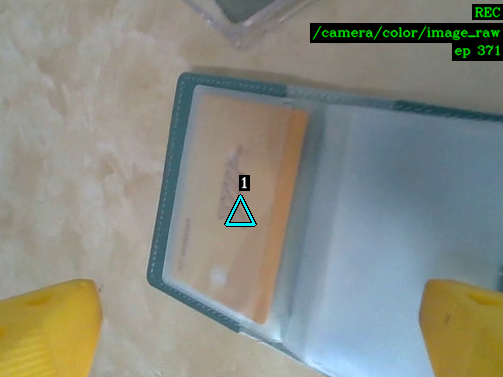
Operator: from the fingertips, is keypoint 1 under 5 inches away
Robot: Yes
